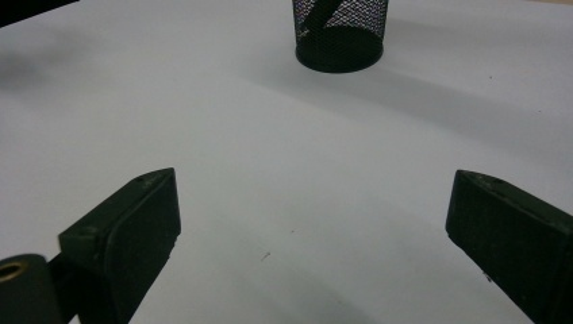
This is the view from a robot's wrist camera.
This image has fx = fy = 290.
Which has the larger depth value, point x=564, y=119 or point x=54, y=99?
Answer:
Point x=54, y=99
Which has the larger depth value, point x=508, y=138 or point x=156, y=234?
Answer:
Point x=508, y=138
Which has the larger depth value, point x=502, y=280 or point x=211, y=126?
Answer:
Point x=211, y=126
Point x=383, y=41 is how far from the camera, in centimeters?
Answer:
Approx. 29 cm
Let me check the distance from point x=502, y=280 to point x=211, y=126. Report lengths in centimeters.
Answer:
Approx. 20 cm
